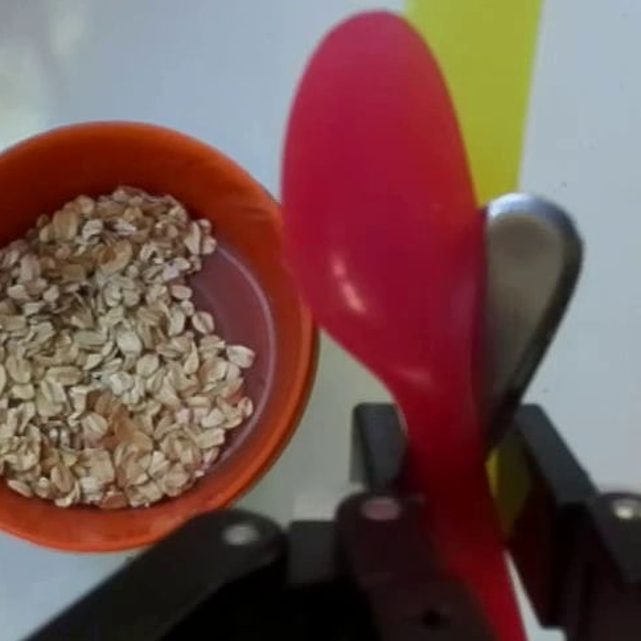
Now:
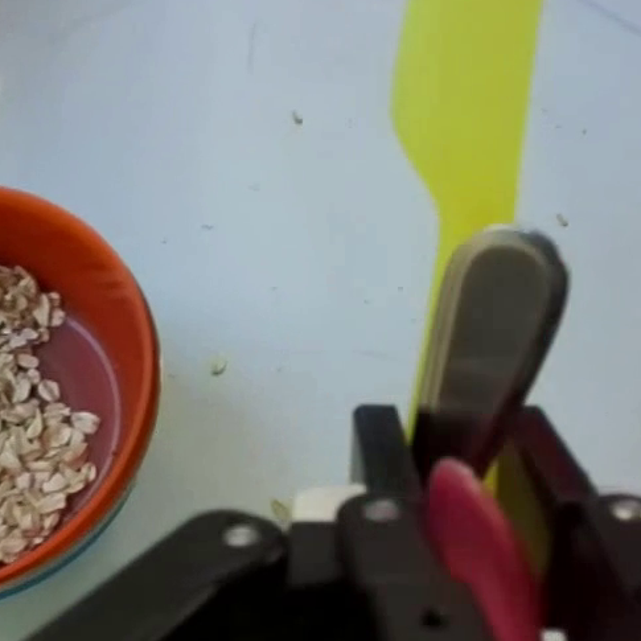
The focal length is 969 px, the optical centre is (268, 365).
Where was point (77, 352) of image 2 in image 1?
[229, 281]
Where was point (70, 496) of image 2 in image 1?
[229, 431]
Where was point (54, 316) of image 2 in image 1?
[206, 244]
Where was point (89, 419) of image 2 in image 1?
[243, 353]
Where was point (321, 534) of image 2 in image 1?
on the gripper
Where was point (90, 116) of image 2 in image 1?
[229, 0]
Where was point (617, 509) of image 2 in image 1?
on the gripper
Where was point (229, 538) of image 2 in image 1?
on the gripper
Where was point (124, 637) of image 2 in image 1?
on the gripper
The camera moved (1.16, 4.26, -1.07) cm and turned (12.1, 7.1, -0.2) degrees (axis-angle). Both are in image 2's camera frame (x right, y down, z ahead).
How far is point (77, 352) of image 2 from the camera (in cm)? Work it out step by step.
Match in image 1: (229, 281)
Lens distortion: small
Corrected for the turn = (229, 281) rotated by (-12.1, -7.1, 0.2) degrees = (107, 487)
Shift in y = 487 - 352 = 135 px
Pixels from centre = 487 - 365 = 122 px
Depth = (focal length · move down - pixels from centre · move ahead) / shift = (969 · 4.26 - 122 · (-1.07)) / 135 = (4127.94 - (-130.54)) / 135 = 4258.48 / 135 = 31.5 cm
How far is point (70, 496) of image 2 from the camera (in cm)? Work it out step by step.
Match in image 1: (229, 431)
Lens distortion: small
Corrected for the turn = (229, 431) rotated by (-12.1, -7.1, 0.2) degrees = (103, 645)
Shift in y = 645 - 496 = 149 px
Pixels from centre = 645 - 365 = 280 px
Depth = (focal length · move down - pixels from centre · move ahead) / shift = (969 · 4.26 - 280 · (-1.07)) / 149 = (4127.94 - (-299.6)) / 149 = 4427.54 / 149 = 29.7 cm
